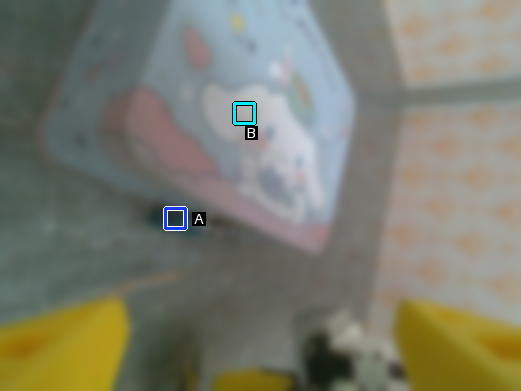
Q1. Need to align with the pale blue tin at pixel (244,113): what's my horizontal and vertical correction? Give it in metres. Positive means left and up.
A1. [0.008, 0.043]

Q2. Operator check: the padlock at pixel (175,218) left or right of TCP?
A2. left

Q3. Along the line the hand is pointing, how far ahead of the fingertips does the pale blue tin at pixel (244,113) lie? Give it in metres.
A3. 0.075

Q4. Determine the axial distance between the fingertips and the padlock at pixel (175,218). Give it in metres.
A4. 0.088

